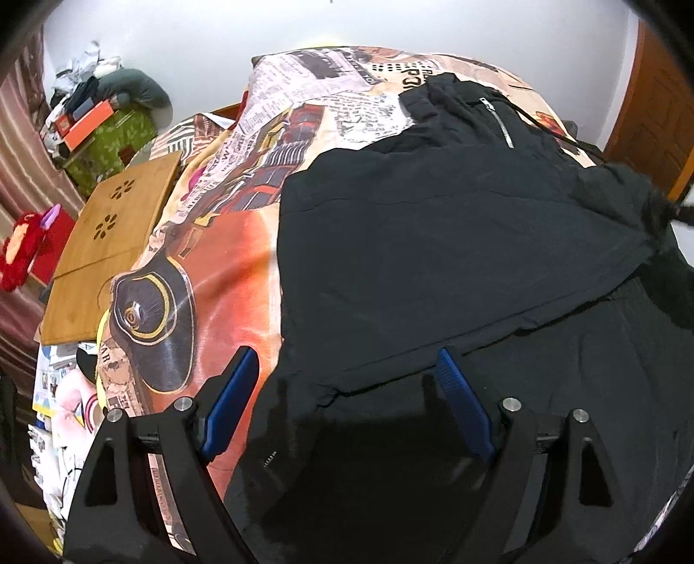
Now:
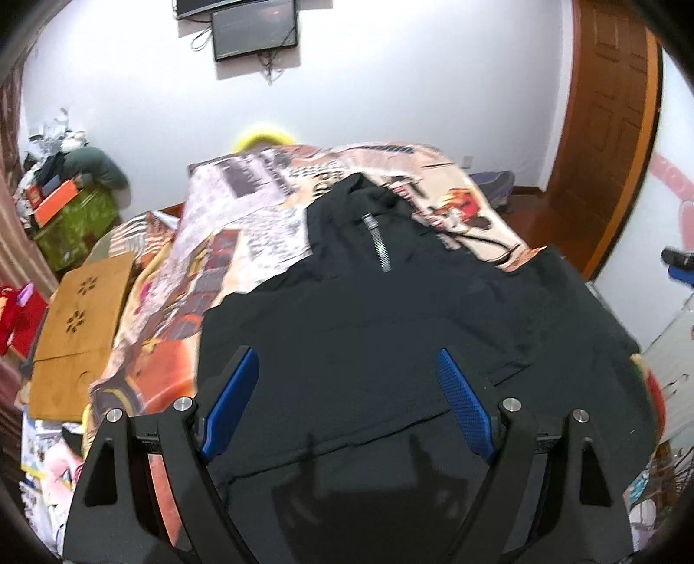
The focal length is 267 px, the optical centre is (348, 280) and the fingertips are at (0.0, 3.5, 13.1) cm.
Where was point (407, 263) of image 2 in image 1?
[528, 150]
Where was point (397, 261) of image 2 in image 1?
[520, 145]
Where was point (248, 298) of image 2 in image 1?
[355, 156]
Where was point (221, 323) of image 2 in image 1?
[318, 181]
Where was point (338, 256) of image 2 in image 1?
[458, 128]
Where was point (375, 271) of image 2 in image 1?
[503, 146]
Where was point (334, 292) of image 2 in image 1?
[464, 159]
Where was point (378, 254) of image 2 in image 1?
[503, 132]
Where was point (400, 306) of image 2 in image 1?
[534, 185]
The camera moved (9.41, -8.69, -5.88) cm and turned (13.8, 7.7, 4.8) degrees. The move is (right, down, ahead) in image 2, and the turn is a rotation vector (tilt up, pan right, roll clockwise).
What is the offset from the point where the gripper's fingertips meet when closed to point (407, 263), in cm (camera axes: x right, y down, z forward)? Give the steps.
In image 1: (528, 150)
Lens distortion: too large to triangulate
Depth by eye ≈ 35.9 cm
Right of the camera ≈ 8.1 cm
Down from the camera ≈ -2.2 cm
From the fingertips = (right, down, depth) - fingertips = (8.1, -2.2, 35.9) - (0.0, 3.5, 13.1) = (8.1, -5.7, 22.8) cm
Would closing now pinch that exact spot? no
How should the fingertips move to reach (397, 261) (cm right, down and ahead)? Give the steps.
In image 1: (520, 145)
Lens distortion: too large to triangulate
Depth by eye ≈ 35.8 cm
Right of the camera = (x - centre x) × depth / focal length = (397 - 348) × 35.8 / 267 = 6.6 cm
Down from the camera = (y - centre y) × depth / focal length = (261 - 280) × 35.8 / 267 = -2.5 cm
From the fingertips = (right, down, depth) - fingertips = (6.6, -2.5, 35.8) - (0.0, 3.5, 13.1) = (6.6, -6.0, 22.7) cm
Would closing now pinch that exact spot? no
